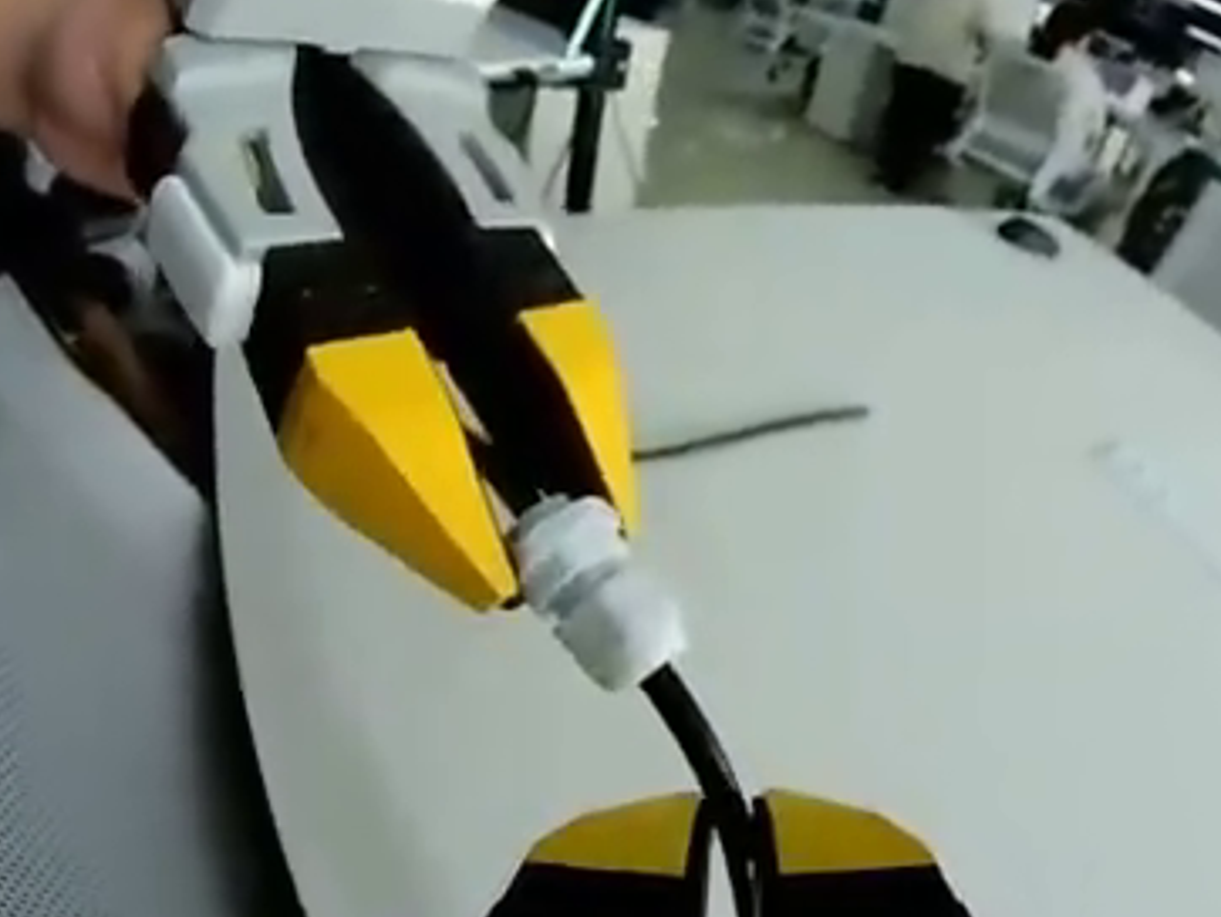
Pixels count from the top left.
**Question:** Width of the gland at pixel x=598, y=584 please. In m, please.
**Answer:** Close to 0.016 m.

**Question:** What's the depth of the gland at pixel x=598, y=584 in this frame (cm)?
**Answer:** About 10.3 cm from the camera.

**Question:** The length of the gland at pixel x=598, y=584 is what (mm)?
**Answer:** About 32 mm.

